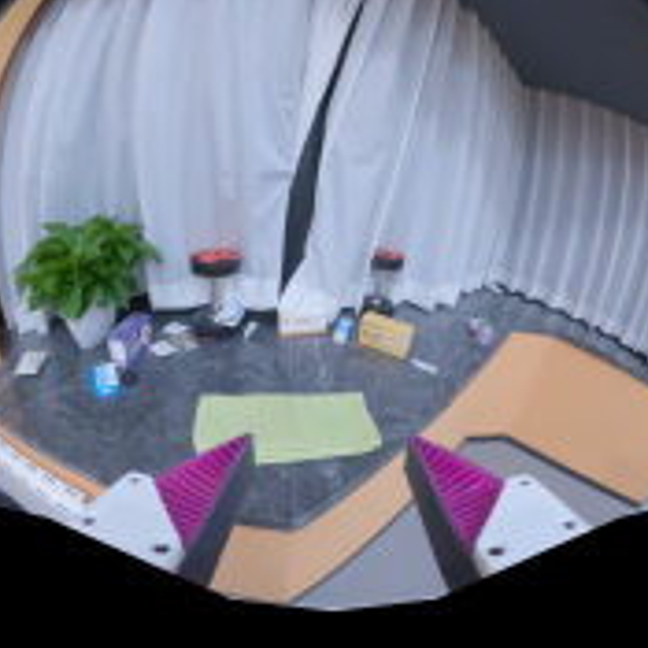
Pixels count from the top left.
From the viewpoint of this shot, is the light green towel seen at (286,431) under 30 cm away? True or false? False
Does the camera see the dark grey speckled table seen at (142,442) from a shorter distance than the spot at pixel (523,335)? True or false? True
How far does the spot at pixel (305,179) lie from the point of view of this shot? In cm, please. 95.6 cm
